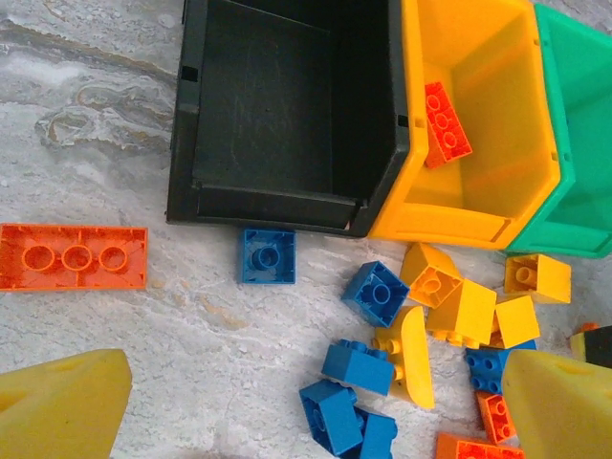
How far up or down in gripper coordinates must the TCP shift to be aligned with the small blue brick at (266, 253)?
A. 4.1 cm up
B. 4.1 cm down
B
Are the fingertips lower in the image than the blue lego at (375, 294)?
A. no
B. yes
B
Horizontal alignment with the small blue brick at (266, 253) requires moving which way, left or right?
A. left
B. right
A
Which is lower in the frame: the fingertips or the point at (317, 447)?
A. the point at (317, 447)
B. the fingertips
A
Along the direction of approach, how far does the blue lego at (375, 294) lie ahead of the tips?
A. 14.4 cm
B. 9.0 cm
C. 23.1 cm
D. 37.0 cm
A
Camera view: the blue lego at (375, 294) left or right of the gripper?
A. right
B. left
A
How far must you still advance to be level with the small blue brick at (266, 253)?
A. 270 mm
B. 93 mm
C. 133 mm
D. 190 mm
C
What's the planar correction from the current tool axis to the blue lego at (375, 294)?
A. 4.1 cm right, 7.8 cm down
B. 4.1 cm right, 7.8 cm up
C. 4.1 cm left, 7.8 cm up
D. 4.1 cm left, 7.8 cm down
A
